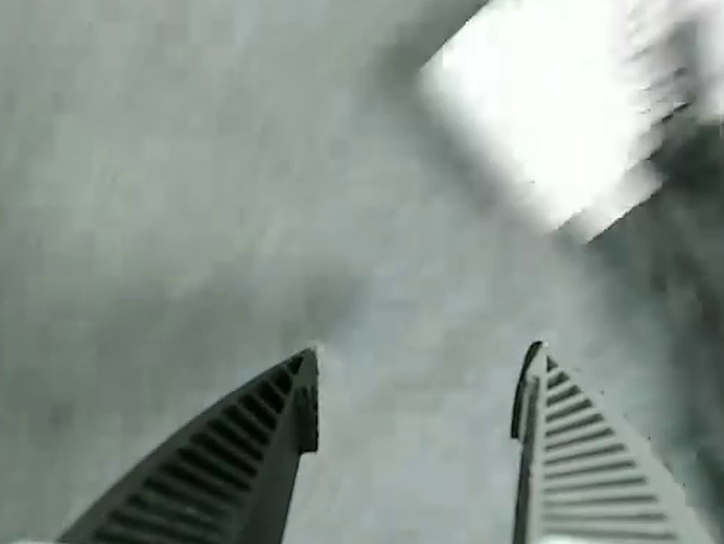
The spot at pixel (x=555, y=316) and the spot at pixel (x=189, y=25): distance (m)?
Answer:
Close to 0.130 metres.
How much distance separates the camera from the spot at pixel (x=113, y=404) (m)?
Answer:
About 0.195 metres.
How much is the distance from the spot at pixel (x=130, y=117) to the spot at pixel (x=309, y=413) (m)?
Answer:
They're about 0.114 metres apart.
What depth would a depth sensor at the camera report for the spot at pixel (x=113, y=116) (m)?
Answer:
It's 0.190 metres away.
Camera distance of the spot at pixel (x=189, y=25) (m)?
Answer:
Close to 0.185 metres.
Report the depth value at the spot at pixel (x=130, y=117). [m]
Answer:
Maybe 0.190 metres.
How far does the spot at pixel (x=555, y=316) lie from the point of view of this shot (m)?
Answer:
0.172 metres from the camera.
